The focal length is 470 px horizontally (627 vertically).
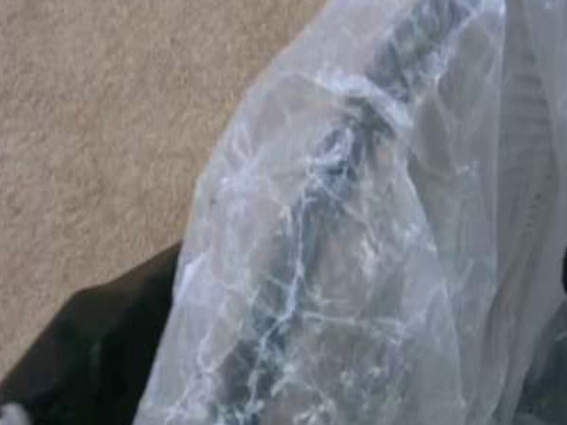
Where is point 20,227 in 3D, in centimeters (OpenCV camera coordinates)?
(-17.5, 0.9, 33.9)

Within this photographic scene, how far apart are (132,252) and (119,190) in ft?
0.114

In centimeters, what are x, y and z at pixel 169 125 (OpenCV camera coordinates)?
(-7.5, -4.4, 33.6)

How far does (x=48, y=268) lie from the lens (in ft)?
1.073

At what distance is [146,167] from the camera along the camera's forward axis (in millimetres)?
331

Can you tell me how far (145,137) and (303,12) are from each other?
0.417ft

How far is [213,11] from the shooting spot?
35.2cm

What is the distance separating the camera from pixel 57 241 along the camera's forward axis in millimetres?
330

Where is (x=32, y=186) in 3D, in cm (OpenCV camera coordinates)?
(-16.9, -1.2, 34.5)

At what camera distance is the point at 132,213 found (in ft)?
1.067

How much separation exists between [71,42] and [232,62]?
122 millimetres

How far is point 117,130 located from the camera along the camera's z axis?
1.125ft

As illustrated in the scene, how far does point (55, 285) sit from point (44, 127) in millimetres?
88

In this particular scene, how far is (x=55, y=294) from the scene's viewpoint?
0.322 metres

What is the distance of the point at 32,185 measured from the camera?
345 mm

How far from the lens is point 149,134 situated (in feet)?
1.106
